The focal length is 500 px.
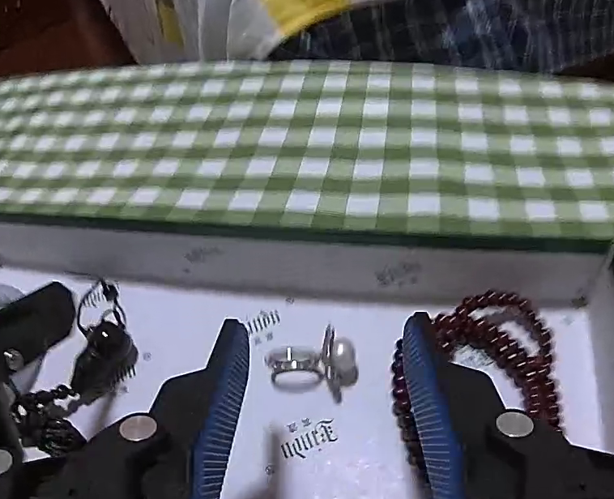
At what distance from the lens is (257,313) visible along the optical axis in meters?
0.189

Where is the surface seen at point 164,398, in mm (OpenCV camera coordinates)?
(-28, 29, 91)

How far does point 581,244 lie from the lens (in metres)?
0.151

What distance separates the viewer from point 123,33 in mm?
1025

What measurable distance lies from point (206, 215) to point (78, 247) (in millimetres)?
66

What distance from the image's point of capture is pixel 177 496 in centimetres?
6.9

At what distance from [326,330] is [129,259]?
0.279ft

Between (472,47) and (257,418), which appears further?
(472,47)

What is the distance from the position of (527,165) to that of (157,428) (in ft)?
0.765

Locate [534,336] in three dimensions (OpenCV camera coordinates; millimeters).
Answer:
(79, 32, 160)

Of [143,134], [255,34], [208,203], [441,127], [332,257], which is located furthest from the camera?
[255,34]

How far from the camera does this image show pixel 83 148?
307 mm

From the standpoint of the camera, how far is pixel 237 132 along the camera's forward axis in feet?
0.959

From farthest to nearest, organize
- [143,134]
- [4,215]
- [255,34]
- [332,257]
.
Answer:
[255,34] → [143,134] → [4,215] → [332,257]

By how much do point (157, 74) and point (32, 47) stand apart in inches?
68.02

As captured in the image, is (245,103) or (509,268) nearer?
(509,268)

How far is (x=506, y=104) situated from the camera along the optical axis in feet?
0.930

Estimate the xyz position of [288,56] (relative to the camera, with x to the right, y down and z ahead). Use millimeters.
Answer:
(-14, -143, 349)

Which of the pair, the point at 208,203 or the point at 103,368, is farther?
the point at 208,203

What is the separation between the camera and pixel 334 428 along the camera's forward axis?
0.157 metres

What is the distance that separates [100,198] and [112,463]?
218mm

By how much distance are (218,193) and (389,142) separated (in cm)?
9.8

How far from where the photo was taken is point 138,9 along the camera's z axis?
688mm
